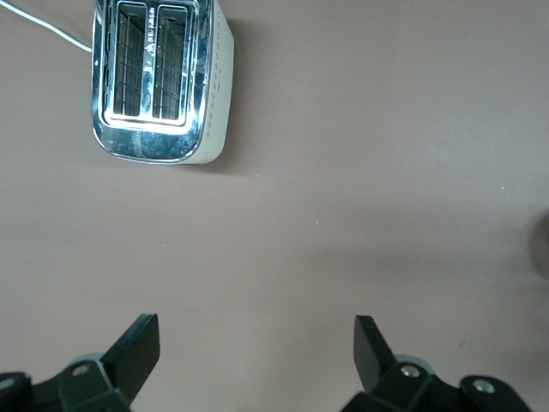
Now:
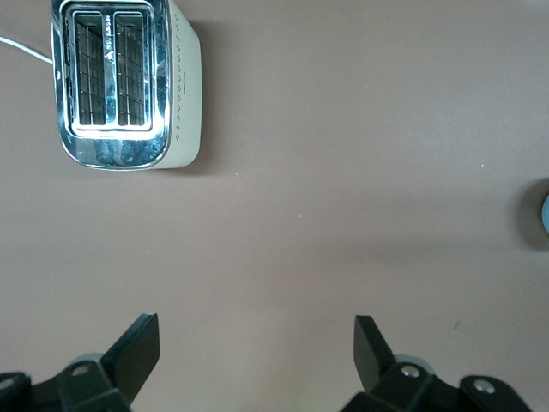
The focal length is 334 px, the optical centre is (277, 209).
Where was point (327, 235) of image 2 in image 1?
[342, 244]
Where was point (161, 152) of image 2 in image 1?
[192, 148]
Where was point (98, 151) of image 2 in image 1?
[129, 142]
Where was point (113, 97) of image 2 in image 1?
[149, 89]
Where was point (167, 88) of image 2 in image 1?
[204, 85]
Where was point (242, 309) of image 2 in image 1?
[250, 310]
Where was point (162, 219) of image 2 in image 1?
[179, 213]
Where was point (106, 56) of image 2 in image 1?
[147, 47]
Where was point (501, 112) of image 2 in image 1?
[526, 137]
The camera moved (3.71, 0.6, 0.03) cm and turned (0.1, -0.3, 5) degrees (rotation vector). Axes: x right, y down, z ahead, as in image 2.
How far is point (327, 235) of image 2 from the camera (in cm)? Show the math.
In image 1: (342, 244)
Lens distortion: small
With the camera's turn undone = (342, 244) rotated by (-0.1, 0.3, -5) degrees = (347, 239)
Shift in x = 347 - 327 = 20 px
Pixels from centre = 347 - 277 = 70 px
Depth = (focal length * move right - pixels from centre * move ahead) / shift = (334 * 3.71 - 70 * 0.03) / 20 = (1239.14 - 2.1) / 20 = 1237.04 / 20 = 61.9 cm
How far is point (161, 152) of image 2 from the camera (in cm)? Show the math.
In image 1: (192, 148)
Lens distortion: small
With the camera's turn undone = (192, 148) rotated by (-0.1, 0.3, -5) degrees = (189, 156)
Shift in x = 189 - 161 = 28 px
Pixels from centre = 189 - 277 = -88 px
Depth = (focal length * move right - pixels from centre * move ahead) / shift = (334 * 3.71 - (-88) * 0.03) / 28 = (1239.14 - (-2.64)) / 28 = 1241.78 / 28 = 44.3 cm
